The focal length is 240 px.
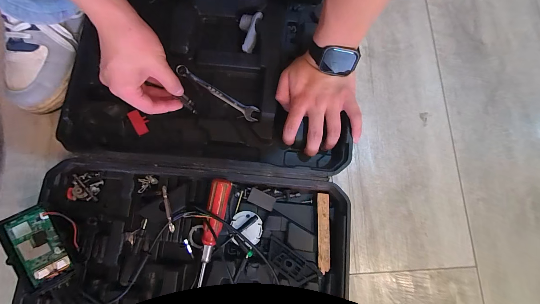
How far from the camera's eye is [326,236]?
0.345 m

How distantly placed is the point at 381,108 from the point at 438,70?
0.125 metres

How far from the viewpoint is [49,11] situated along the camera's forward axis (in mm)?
335

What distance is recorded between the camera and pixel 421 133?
40.0 cm

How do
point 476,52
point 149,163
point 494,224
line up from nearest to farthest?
point 149,163
point 494,224
point 476,52

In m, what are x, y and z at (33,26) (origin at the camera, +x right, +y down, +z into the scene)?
(-0.330, -0.176, 0.341)

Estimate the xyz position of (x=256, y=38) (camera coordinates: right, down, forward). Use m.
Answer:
(-0.023, -0.190, 0.411)

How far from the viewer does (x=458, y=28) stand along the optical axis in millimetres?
434

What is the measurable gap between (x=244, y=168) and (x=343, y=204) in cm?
14.5

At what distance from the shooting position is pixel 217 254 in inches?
13.42

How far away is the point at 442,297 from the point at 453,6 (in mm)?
486

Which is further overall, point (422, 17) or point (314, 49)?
point (422, 17)

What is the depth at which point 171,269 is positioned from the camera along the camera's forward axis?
13.32 inches

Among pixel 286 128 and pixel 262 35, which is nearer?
pixel 286 128

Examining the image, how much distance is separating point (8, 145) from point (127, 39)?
1.047ft

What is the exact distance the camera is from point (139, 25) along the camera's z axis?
0.271 meters

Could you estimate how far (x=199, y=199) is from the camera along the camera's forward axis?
35.4 centimetres

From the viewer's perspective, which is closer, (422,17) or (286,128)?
(286,128)

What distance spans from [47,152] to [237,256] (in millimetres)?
348

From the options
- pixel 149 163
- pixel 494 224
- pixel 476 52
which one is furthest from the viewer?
pixel 476 52

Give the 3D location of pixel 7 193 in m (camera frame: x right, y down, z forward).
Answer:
(-0.411, 0.065, 0.383)

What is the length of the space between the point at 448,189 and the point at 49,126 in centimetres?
64.6

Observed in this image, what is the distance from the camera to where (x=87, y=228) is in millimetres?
342
